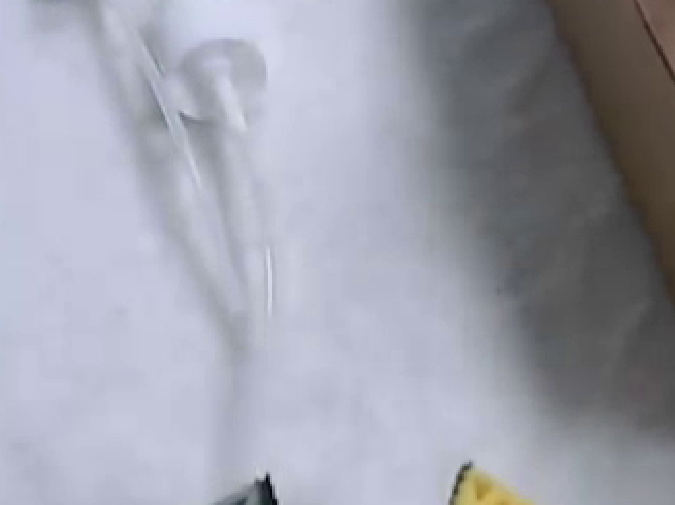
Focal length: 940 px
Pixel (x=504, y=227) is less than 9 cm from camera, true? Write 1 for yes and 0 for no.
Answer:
0
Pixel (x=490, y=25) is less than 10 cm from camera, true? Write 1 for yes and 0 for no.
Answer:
0
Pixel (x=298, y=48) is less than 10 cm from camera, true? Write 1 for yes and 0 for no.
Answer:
0
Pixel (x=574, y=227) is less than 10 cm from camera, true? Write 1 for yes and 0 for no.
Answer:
0
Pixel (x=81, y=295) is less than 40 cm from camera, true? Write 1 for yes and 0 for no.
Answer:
1
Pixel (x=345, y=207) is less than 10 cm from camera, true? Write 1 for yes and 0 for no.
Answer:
0
